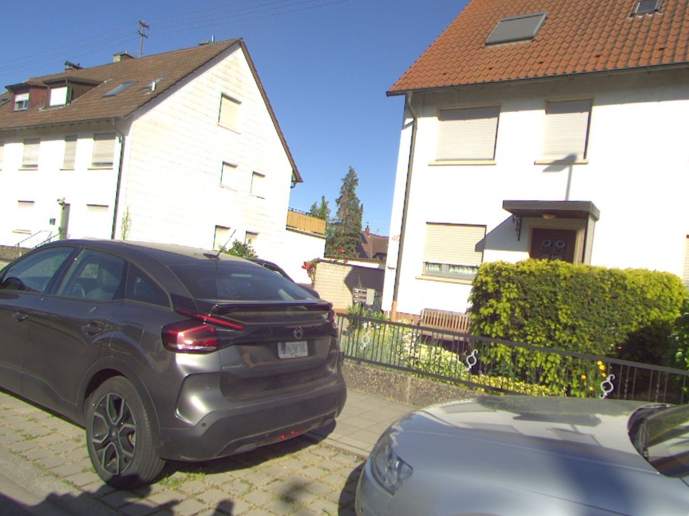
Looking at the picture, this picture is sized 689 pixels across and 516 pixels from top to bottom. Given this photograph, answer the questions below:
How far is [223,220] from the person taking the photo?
937 inches

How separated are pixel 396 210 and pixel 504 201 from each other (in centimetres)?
276

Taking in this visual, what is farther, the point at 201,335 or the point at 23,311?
the point at 23,311

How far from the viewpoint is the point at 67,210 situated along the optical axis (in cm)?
2257

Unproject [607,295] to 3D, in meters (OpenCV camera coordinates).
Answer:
(3.23, 0.44, 6.25)

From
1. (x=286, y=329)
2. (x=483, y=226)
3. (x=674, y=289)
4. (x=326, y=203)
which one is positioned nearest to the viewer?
(x=286, y=329)

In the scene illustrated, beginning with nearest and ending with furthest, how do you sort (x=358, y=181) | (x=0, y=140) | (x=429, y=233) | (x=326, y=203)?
(x=429, y=233) < (x=0, y=140) < (x=358, y=181) < (x=326, y=203)

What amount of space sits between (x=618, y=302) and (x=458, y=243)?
6.28m

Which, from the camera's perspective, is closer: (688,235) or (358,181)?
(688,235)

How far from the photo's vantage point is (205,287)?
139 inches

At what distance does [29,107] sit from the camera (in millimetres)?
26560

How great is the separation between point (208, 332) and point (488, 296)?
192 inches

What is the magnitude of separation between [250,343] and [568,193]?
9455 millimetres

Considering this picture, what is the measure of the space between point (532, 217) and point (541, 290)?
5.25 m

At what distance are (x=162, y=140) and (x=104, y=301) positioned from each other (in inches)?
740

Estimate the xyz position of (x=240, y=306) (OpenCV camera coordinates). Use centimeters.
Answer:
(-64, 29, 329)

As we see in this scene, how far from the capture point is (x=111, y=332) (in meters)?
3.37

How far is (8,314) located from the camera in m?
4.17

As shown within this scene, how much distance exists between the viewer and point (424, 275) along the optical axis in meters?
12.9

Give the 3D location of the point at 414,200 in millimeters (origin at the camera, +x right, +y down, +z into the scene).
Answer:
(1759, -1364, 13089)

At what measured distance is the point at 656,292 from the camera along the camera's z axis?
638cm

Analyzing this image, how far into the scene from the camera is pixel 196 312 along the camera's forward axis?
3.29 meters

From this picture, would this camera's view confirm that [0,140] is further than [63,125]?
Yes
